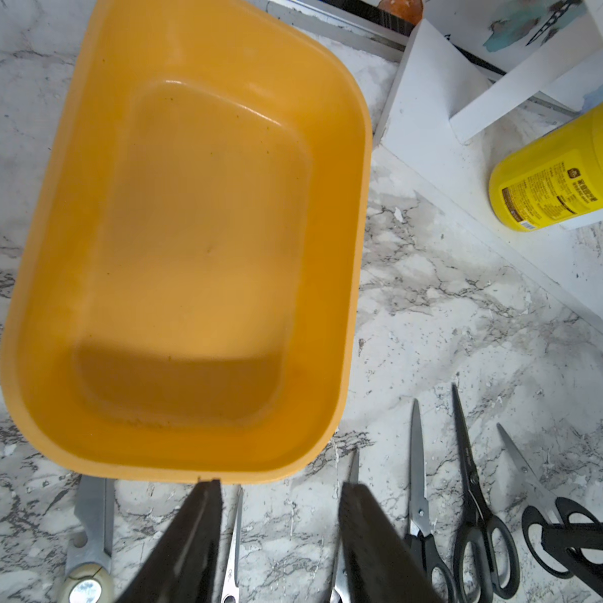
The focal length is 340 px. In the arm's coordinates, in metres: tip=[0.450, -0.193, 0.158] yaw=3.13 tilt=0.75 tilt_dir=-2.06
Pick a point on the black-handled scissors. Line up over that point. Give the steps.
Black-handled scissors: pixel (420, 541)
Where the gripper would land: (195, 426)
Error right in the image ≈ 0.185 m
Error up in the image ≈ -0.095 m
Image right, in the arm's axes = (cos(yaw), sin(yaw)) = (cos(3.13), sin(3.13)) = (-1.000, 0.012)
Image up, in the arm's axes = (-sin(yaw), cos(yaw)) = (-0.012, -1.000)
Move = error right × image right + error up × image up = 0.185 × (-1.000, 0.012) + (-0.095) × (-0.012, -1.000) = (-0.184, 0.097) m
New position = tip + move = (0.450, -0.193) + (-0.184, 0.097) = (0.266, -0.096) m
Length of the move = √((-0.184)² + 0.097²) = 0.208 m
Lined up before moving (within 0.02 m)? 0.208 ≥ 0.02, so no
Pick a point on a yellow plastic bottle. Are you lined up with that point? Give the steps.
Yellow plastic bottle: pixel (594, 164)
Where the gripper would land: (195, 426)
Error right in the image ≈ 0.266 m
Error up in the image ≈ 0.173 m
Image right, in the arm's axes = (cos(yaw), sin(yaw)) = (cos(3.13), sin(3.13)) = (-1.000, 0.012)
Image up, in the arm's axes = (-sin(yaw), cos(yaw)) = (-0.012, -1.000)
Move = error right × image right + error up × image up = 0.266 × (-1.000, 0.012) + 0.173 × (-0.012, -1.000) = (-0.268, -0.170) m
New position = tip + move = (0.450, -0.193) + (-0.268, -0.170) = (0.182, -0.363) m
Length of the move = √((-0.268)² + (-0.170)²) = 0.317 m
Lined up (within 0.02 m)? 0.317 ≥ 0.02, so no
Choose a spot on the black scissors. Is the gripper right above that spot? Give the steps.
Black scissors: pixel (477, 528)
Where the gripper would land: (195, 426)
Error right in the image ≈ 0.242 m
Error up in the image ≈ -0.093 m
Image right, in the arm's axes = (cos(yaw), sin(yaw)) = (cos(3.13), sin(3.13)) = (-1.000, 0.012)
Image up, in the arm's axes = (-sin(yaw), cos(yaw)) = (-0.012, -1.000)
Move = error right × image right + error up × image up = 0.242 × (-1.000, 0.012) + (-0.093) × (-0.012, -1.000) = (-0.241, 0.096) m
New position = tip + move = (0.450, -0.193) + (-0.241, 0.096) = (0.209, -0.097) m
Length of the move = √((-0.241)² + 0.096²) = 0.259 m
Lined up (within 0.02 m)? 0.259 ≥ 0.02, so no
